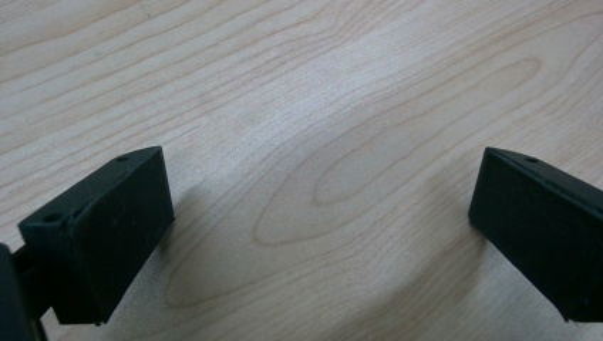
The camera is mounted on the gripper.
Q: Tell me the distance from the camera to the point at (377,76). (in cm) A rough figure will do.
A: 11
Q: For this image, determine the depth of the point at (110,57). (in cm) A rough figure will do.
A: 12
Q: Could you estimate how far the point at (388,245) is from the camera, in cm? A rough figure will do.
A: 9
